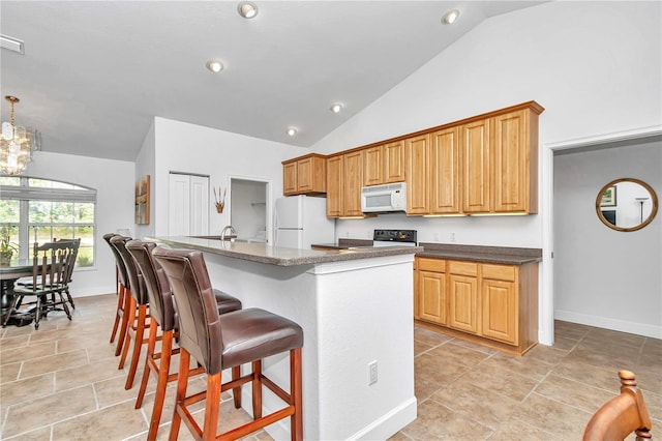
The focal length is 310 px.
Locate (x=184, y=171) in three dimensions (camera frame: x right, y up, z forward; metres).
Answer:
(-2.18, 0.73, 4.59)

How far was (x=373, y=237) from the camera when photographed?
4934 mm

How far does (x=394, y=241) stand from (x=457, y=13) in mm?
2895

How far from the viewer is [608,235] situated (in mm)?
3723

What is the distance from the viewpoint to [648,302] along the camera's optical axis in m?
3.43

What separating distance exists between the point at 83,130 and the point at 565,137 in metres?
6.38

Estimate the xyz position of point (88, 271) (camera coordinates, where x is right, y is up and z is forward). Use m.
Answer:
(-4.45, -0.94, 5.66)

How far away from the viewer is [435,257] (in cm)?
358

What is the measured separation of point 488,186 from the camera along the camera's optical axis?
340 centimetres

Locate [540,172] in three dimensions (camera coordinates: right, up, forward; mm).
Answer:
(2251, 517, 3312)

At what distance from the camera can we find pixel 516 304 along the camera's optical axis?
2.96m

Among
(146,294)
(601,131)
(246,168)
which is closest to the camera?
(146,294)

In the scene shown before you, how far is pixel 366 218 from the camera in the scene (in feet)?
17.0

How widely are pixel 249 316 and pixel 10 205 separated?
236 inches

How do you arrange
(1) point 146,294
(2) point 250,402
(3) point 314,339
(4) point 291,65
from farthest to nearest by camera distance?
(4) point 291,65
(1) point 146,294
(2) point 250,402
(3) point 314,339

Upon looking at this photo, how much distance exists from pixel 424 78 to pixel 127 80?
12.5ft

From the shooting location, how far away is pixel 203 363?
131 centimetres

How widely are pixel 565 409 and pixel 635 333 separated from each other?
2316 mm

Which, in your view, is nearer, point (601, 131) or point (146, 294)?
point (146, 294)

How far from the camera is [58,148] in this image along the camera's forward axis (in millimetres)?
5164

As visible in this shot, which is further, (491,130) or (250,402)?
(491,130)

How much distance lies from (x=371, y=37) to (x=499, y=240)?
2812 mm

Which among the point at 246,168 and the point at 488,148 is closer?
the point at 488,148
